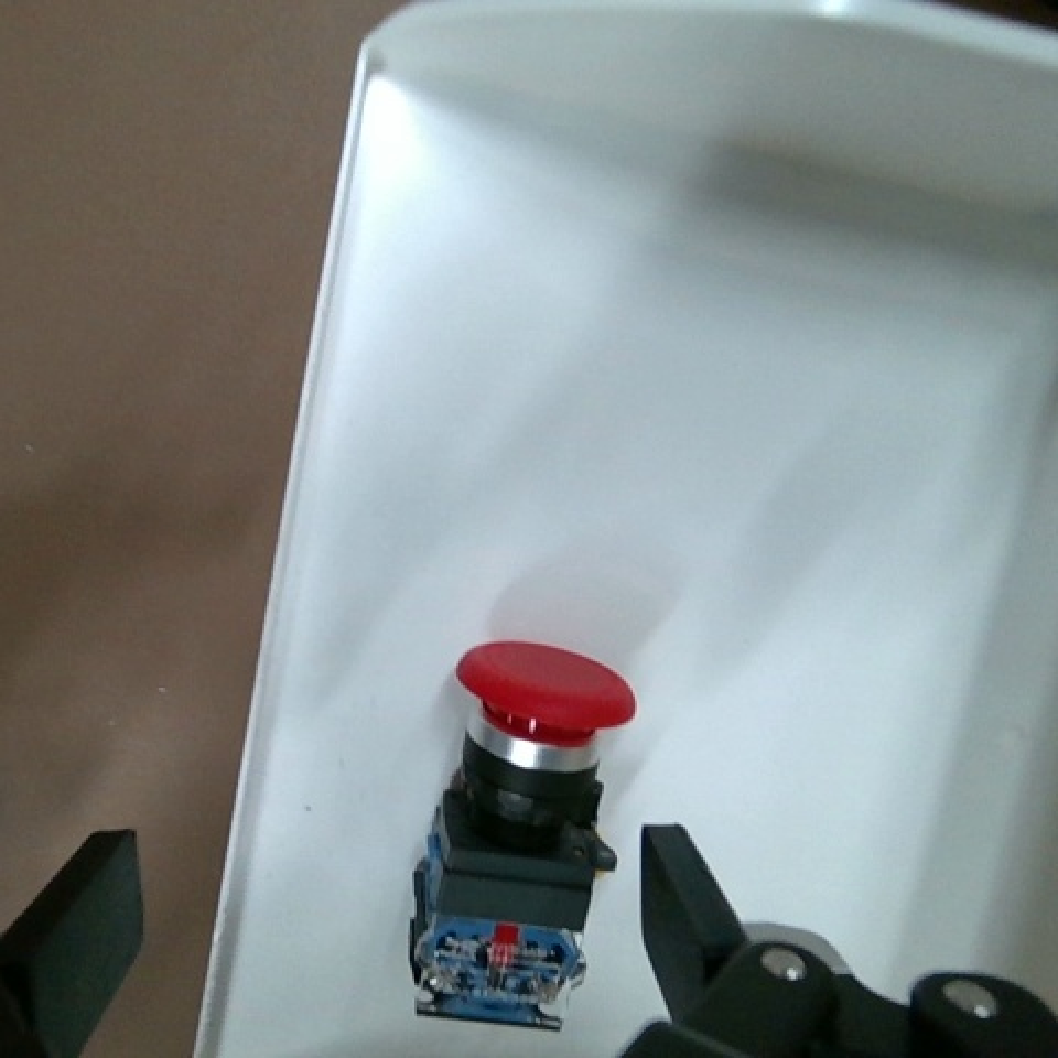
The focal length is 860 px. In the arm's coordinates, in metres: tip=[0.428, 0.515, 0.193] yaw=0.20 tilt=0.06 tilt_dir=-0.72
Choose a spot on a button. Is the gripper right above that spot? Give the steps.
Button: at (532, 818)
Where the gripper would land: (392, 752)
Offset right in the image ≈ 0.029 m
Offset up in the image ≈ -0.002 m
Image right, in the arm's axes = (cos(yaw), sin(yaw)) = (cos(0.20), sin(0.20)) = (0.980, 0.199)
Image up, in the arm's axes = (-sin(yaw), cos(yaw)) = (-0.199, 0.980)
Move = offset right × image right + offset up × image up = 0.029 × (0.980, 0.199) + (-0.002) × (-0.199, 0.980) = (0.029, 0.004) m
Target = tip + move = (0.428, 0.515) + (0.029, 0.004) = (0.457, 0.519) m
Distance to move = √(0.029² + 0.004²) = 0.029 m
Lined up (within 0.02 m)? 0.029 ≥ 0.02, so no
